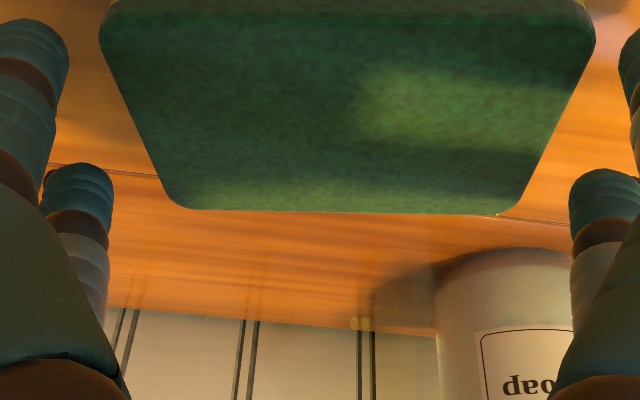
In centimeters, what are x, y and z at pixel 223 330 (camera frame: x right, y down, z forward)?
(-5.3, 7.2, 29.9)

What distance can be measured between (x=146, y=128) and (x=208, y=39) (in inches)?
1.25

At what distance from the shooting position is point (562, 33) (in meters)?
0.098

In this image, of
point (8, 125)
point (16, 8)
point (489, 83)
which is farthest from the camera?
point (16, 8)

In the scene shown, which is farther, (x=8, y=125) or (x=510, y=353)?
(x=510, y=353)

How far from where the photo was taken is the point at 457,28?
0.320 ft

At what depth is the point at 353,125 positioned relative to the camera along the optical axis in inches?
4.72

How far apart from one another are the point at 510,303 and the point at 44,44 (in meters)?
0.179

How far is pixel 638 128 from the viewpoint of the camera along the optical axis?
0.090 meters

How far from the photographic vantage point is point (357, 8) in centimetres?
9.9

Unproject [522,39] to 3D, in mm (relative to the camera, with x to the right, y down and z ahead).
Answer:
(37, -29, 99)

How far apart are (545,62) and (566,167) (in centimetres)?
8.8

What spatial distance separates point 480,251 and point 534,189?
0.046 metres

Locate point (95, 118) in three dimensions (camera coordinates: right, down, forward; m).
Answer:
(-0.070, -0.025, 0.169)

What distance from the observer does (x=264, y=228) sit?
0.723 ft

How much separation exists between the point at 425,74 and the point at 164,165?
0.222ft

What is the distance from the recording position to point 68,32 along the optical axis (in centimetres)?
14.2

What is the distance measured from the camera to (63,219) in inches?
4.70

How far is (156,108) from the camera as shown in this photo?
11.8cm

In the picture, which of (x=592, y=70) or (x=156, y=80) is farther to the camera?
(x=592, y=70)

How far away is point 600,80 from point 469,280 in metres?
0.101

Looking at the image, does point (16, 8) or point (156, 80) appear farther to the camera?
point (16, 8)

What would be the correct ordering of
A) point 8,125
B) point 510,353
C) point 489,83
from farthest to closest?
point 510,353
point 489,83
point 8,125
